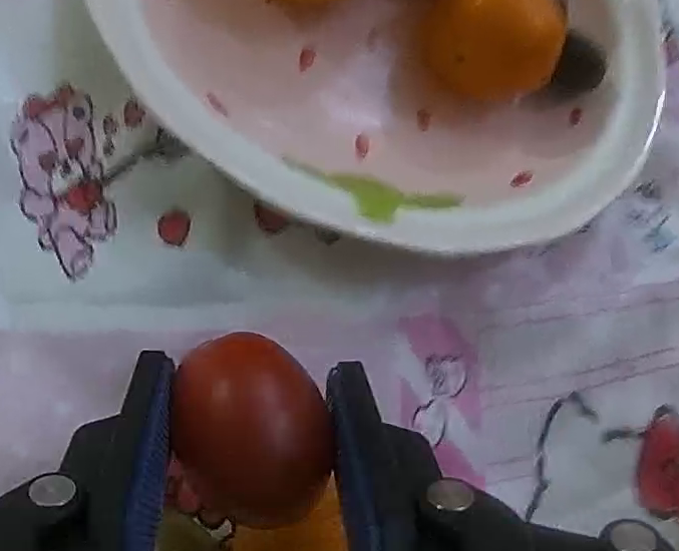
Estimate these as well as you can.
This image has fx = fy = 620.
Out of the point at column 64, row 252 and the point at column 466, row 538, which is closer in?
The closer one is the point at column 466, row 538.
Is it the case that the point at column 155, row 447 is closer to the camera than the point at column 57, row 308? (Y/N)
Y
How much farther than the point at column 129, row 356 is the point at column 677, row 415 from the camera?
Something like 3cm.
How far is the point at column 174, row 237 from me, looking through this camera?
Estimated at 16cm.
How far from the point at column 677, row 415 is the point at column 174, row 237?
Just about 17cm.
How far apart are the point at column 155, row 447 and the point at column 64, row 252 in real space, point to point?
Around 8cm, point to point.
